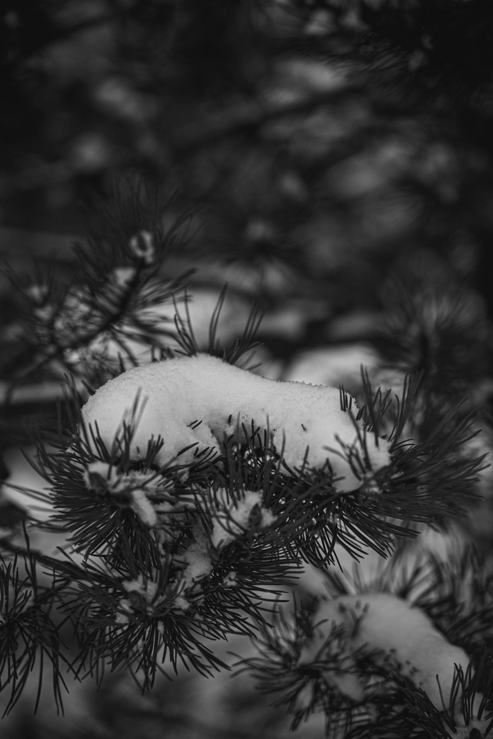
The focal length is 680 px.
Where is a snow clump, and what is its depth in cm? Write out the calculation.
Pixel: (224, 410)
Endpoints: (93, 394), (388, 443)
Size in pixels = √((388 − 93)² + (443 − 394)²) = 299 px
Physical size ≈ 17.0 cm
Distance from the camera = focal length × physical size / size in pixels = 680 × 17.0 / 299 = 38.7 cm
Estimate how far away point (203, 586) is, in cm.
37.7
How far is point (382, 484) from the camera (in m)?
0.351
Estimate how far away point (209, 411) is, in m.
0.401
